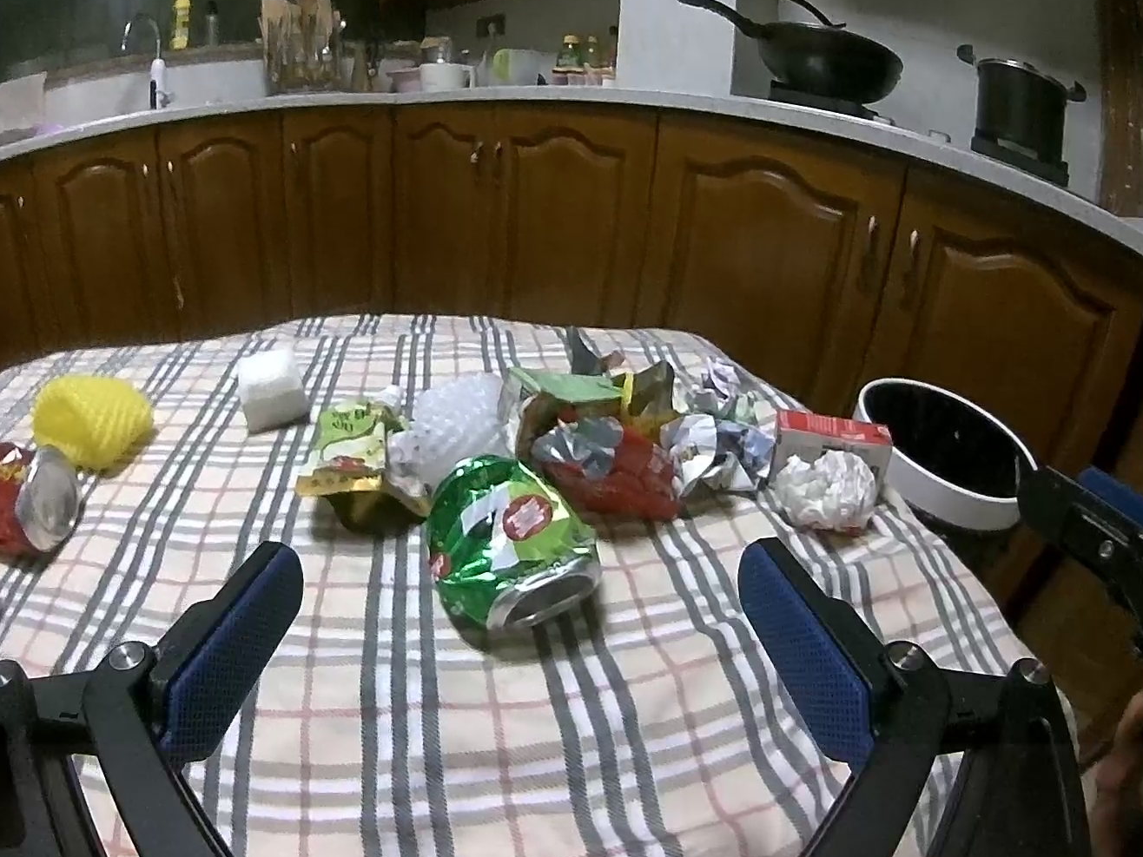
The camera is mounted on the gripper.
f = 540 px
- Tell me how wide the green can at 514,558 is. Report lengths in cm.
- 7.5 cm
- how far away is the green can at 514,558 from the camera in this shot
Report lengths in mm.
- 236 mm
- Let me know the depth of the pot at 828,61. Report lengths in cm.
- 72.9 cm
